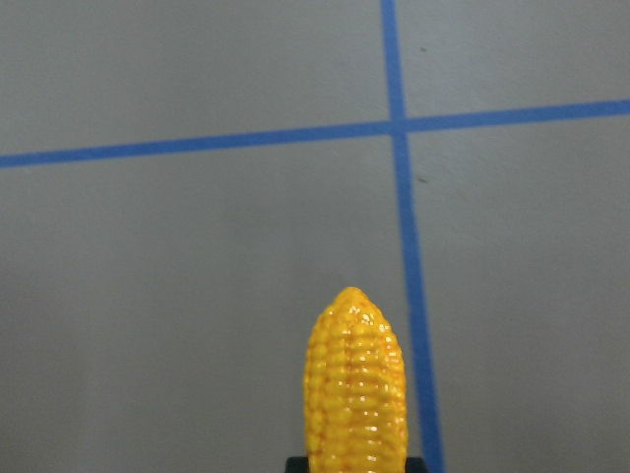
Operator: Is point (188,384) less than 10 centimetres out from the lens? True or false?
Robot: False
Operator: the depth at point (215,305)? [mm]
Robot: 269 millimetres
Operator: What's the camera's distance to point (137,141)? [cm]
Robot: 31.7 centimetres
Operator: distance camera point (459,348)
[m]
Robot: 0.240 metres
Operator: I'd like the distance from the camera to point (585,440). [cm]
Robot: 21.7 centimetres
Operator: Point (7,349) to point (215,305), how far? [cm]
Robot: 13.6 centimetres
